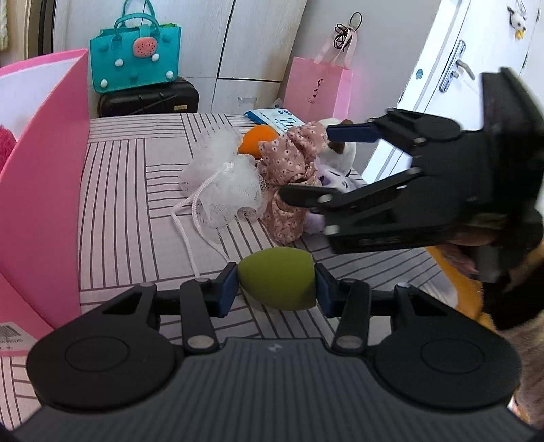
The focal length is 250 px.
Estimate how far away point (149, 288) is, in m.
0.088
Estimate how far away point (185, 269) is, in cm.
17.1
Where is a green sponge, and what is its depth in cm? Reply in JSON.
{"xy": [278, 276], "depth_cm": 13.6}
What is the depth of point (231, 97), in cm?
108.3
